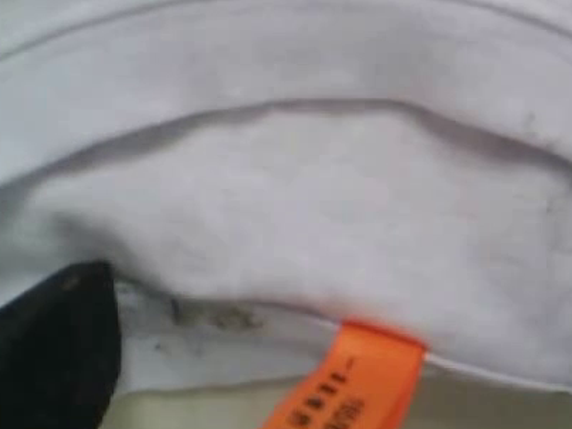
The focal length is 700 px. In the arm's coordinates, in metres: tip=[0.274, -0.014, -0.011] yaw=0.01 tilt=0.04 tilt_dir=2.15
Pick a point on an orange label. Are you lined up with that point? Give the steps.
Orange label: at (338, 418)
Where the gripper would land: (394, 309)
Error right in the image ≈ -0.007 m
Error up in the image ≈ 0.001 m
Image right, in the arm's axes = (cos(yaw), sin(yaw)) = (cos(0.01), sin(0.01)) = (1.000, 0.010)
Image up, in the arm's axes = (-sin(yaw), cos(yaw)) = (-0.010, 1.000)
Move = error right * image right + error up * image up = -0.007 * (1.000, 0.010) + 0.001 * (-0.010, 1.000) = (-0.007, 0.001) m
Goal = tip + move = (0.274, -0.014) + (-0.007, 0.001) = (0.267, -0.013) m
Distance to move = sqrt((-0.007)^2 + 0.001^2) = 0.007 m
Lined up (within 0.02 m)? 0.007 < 0.02, so yes
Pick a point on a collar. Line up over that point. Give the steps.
Collar: at (361, 49)
Where the gripper would land: (394, 309)
Error right in the image ≈ -0.006 m
Error up in the image ≈ 0.044 m
Image right, in the arm's axes = (cos(yaw), sin(yaw)) = (cos(0.01), sin(0.01)) = (1.000, 0.010)
Image up, in the arm's axes = (-sin(yaw), cos(yaw)) = (-0.010, 1.000)
Move = error right * image right + error up * image up = -0.006 * (1.000, 0.010) + 0.044 * (-0.010, 1.000) = (-0.006, 0.044) m
Goal = tip + move = (0.274, -0.014) + (-0.006, 0.044) = (0.268, 0.030) m
Distance to move = sqrt((-0.006)^2 + 0.044^2) = 0.044 m
Lined up already (within 0.02 m)? 0.044 >= 0.02, so no
